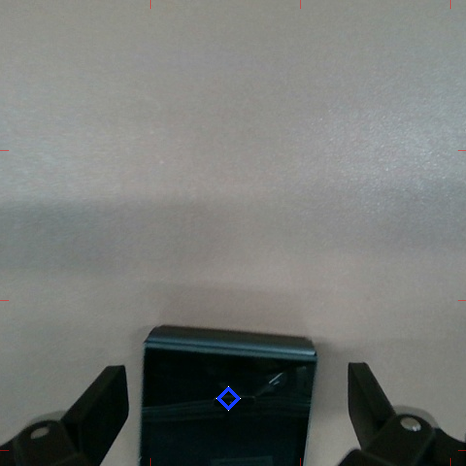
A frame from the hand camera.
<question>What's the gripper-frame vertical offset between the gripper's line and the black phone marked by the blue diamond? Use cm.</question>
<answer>1.0 cm down</answer>
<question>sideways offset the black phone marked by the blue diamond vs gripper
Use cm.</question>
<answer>0.4 cm to the left</answer>
